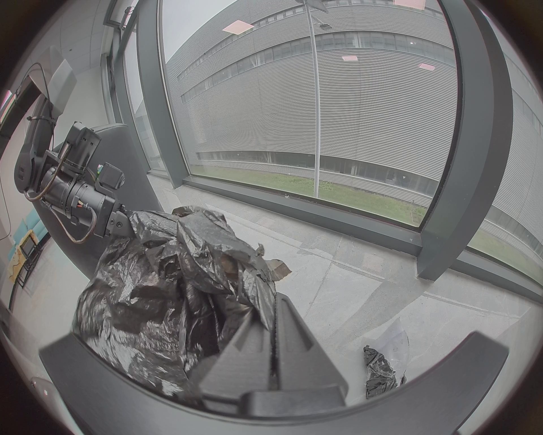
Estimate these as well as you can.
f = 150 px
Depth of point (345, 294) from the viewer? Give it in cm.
~30.5 centimetres

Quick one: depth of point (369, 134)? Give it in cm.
~32.9 centimetres

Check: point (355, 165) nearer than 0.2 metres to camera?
no

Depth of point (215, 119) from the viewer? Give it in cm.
~60.2 centimetres

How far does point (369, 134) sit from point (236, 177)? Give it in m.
~0.617 metres

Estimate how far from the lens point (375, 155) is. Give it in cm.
~34.9 centimetres

